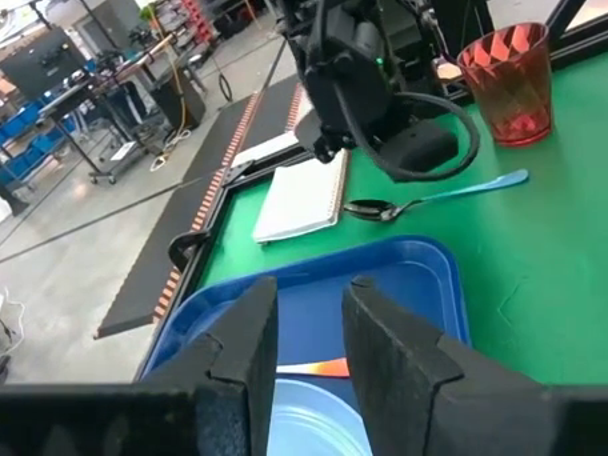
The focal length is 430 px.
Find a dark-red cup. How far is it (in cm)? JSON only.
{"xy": [504, 63], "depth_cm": 45.8}
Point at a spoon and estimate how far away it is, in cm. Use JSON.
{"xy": [375, 210], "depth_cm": 55.6}
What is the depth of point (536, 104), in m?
0.49
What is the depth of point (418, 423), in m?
0.06
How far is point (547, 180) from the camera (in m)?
0.46
